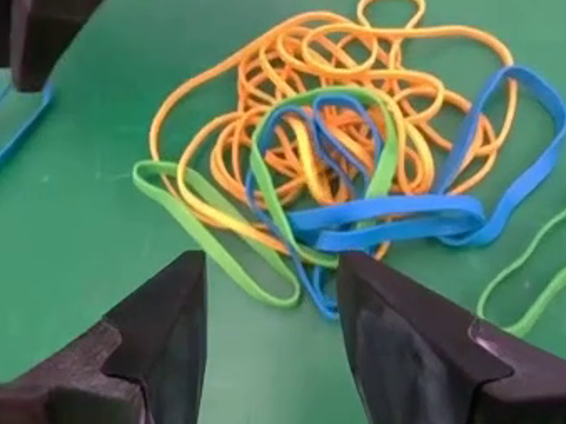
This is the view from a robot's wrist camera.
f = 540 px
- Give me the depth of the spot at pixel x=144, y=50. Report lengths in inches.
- 9.6 inches
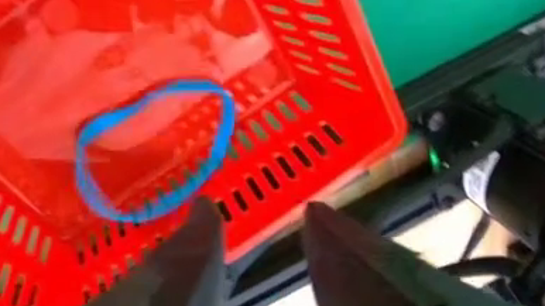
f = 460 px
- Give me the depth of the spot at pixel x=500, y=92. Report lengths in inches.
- 7.8 inches
